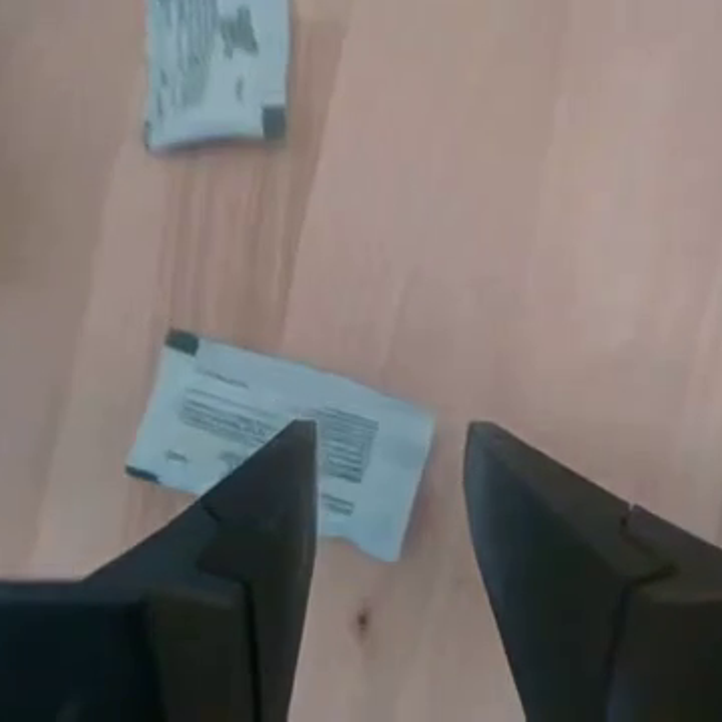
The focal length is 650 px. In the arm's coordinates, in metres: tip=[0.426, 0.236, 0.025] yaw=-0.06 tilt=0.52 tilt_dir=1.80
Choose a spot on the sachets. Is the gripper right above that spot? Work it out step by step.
Sachets: pixel (241, 410)
Going straight down, the gripper lands at: (398, 464)
Offset right in the picture ~ -0.034 m
Offset up in the picture ~ 0.011 m
Picture right, in the arm's axes = (cos(yaw), sin(yaw)) = (cos(-0.06), sin(-0.06)) = (0.998, -0.060)
Picture up, in the arm's axes = (-sin(yaw), cos(yaw)) = (0.060, 0.998)
Move = offset right * picture right + offset up * picture up = -0.034 * (0.998, -0.060) + 0.011 * (0.060, 0.998) = (-0.033, 0.013) m
Target = tip + move = (0.426, 0.236) + (-0.033, 0.013) = (0.393, 0.249) m
Distance to move = sqrt((-0.033)**2 + 0.013**2) = 0.035 m
Lined up (within 0.02 m)? 0.035 >= 0.02, so no
